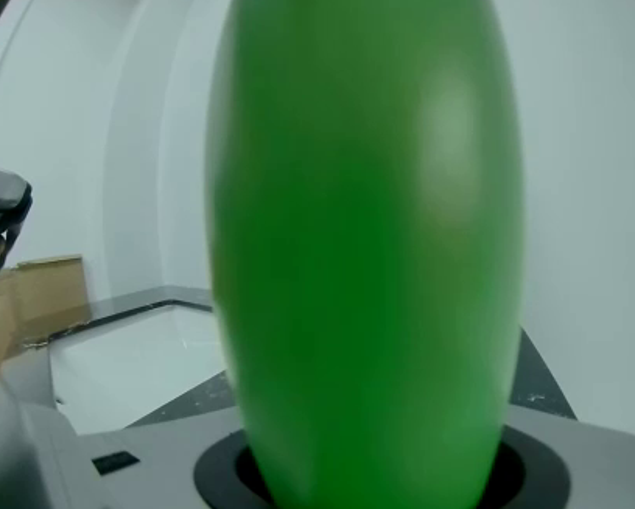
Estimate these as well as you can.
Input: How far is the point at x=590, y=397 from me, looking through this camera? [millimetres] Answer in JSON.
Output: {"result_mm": 179}
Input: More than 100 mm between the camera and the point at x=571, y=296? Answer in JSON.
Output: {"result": true}
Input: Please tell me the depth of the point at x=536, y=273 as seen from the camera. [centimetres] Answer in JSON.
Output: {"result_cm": 24.8}
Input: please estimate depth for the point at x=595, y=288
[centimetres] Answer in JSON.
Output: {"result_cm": 19.0}
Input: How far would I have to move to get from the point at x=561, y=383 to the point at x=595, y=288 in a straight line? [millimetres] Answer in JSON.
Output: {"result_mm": 176}
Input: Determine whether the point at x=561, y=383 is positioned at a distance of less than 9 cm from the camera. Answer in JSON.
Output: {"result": false}
